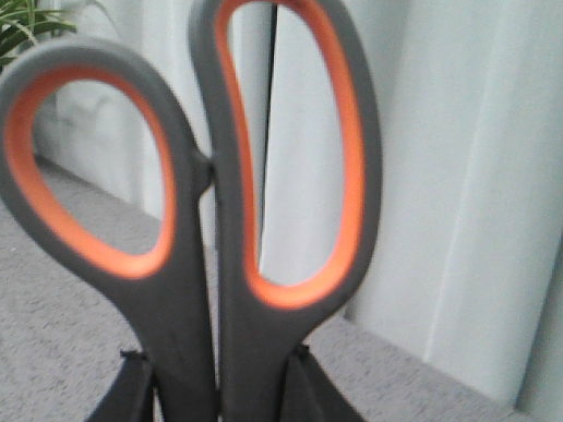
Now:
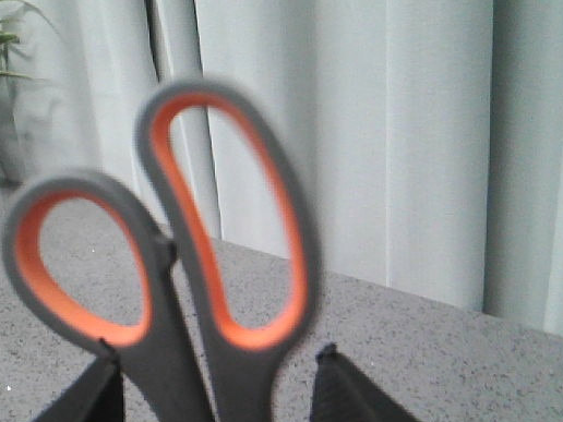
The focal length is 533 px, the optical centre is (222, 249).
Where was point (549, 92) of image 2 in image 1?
out of view
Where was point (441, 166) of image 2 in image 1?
[503, 268]
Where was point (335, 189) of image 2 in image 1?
[385, 254]
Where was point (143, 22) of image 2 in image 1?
hidden
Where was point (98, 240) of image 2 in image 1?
[135, 252]
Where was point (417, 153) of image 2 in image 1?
[481, 251]
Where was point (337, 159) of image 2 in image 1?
[393, 228]
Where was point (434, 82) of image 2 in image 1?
[513, 190]
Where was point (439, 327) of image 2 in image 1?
[474, 421]
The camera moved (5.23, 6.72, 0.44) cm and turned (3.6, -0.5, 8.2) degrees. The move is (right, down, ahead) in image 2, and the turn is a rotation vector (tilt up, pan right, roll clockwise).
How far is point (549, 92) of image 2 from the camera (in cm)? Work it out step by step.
In image 1: out of view, so can't triangulate
Estimated depth ≈ 33.8 cm
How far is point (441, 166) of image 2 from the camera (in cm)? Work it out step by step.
In image 1: (503, 268)
Lens distortion: small
Corrected for the turn = (503, 268) rotated by (-3.6, 0.5, -8.2) degrees = (512, 261)
Shift in y = 261 − 166 = 95 px
Pixels from centre = 261 − 249 = 12 px
Depth = (focal length × move down − pixels from centre × move ahead) ÷ shift = (533 × 6.72 − 12 × 0.44) ÷ 95 = (3581.76 − 5.28) ÷ 95 = 3576.48 ÷ 95 = 37.6 cm
